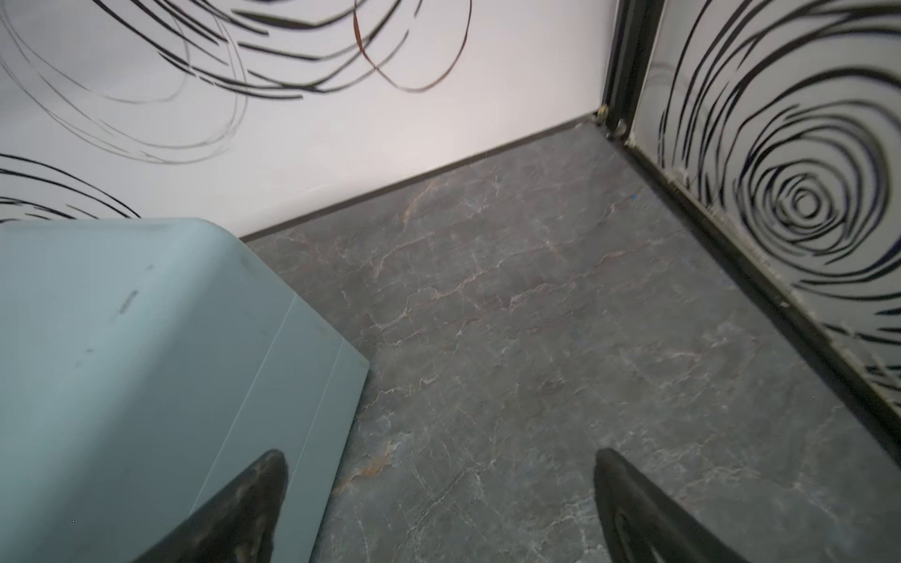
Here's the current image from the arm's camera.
shift to point the jaws at the drawer seen at (x=122, y=365) ... 108 mm to the left / 17 mm up
